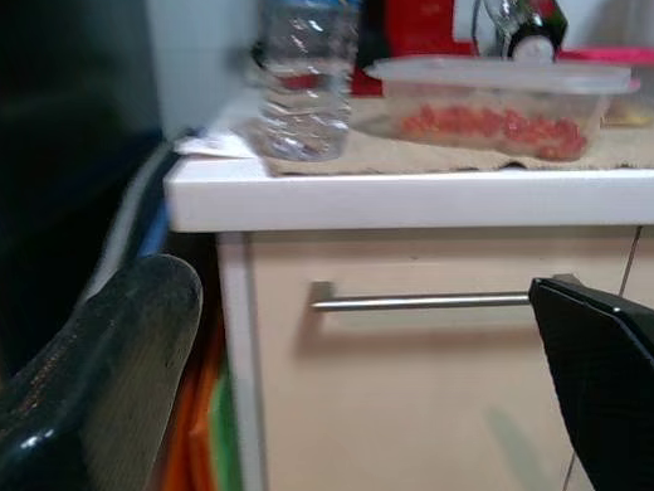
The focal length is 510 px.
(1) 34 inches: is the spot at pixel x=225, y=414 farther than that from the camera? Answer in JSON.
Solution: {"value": false}
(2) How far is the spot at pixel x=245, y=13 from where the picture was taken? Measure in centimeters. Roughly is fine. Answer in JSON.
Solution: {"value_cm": 79}
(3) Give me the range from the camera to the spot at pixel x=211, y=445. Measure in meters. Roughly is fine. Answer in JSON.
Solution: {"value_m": 0.39}
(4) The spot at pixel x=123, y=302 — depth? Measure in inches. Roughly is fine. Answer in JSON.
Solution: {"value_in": 3}
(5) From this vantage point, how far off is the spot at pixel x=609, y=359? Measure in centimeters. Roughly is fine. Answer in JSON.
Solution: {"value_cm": 8}
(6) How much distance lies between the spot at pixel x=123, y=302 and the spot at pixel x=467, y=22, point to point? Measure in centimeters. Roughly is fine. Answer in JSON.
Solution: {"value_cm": 81}
